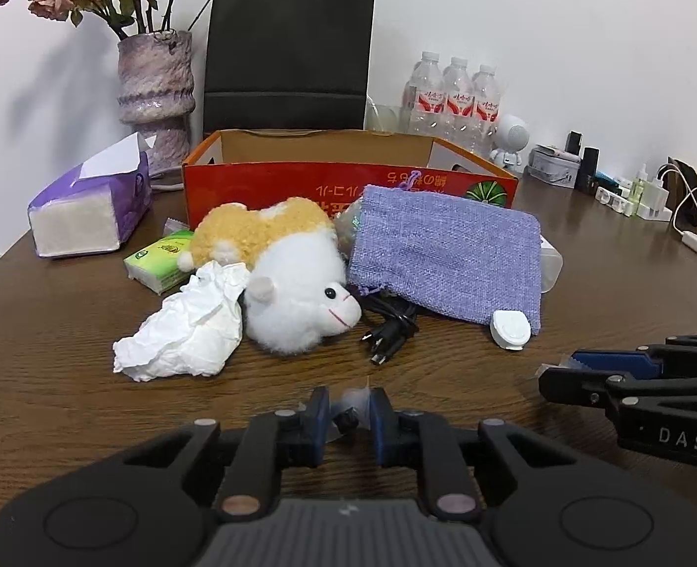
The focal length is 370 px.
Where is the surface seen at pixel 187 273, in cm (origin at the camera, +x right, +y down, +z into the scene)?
(-11.9, -0.9, 25.6)

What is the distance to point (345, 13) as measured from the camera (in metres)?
0.45

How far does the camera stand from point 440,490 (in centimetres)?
6.2

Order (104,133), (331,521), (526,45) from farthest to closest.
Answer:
(526,45) > (104,133) > (331,521)

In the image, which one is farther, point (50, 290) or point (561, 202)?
point (561, 202)

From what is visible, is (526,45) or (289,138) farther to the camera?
(526,45)

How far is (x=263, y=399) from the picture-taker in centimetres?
17.3

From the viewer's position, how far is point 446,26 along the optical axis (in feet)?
1.89

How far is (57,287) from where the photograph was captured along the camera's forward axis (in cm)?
23.8

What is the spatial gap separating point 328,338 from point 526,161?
0.78 meters

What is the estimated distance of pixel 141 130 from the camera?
1.579 feet

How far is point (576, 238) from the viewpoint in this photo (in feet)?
1.39

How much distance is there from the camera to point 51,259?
0.28 meters

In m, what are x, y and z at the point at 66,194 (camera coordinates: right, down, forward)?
(-0.251, -0.084, 0.252)

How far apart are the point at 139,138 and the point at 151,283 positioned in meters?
0.17

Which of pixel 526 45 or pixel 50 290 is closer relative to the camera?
pixel 50 290

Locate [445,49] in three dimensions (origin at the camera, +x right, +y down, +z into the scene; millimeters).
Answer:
(189, -465, 603)

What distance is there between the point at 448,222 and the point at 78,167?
0.35 meters

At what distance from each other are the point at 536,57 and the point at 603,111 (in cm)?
26.7

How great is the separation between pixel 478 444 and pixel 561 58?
912 millimetres

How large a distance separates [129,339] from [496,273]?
238mm

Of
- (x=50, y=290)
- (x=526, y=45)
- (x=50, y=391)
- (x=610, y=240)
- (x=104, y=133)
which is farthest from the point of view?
(x=526, y=45)

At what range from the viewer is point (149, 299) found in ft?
0.77
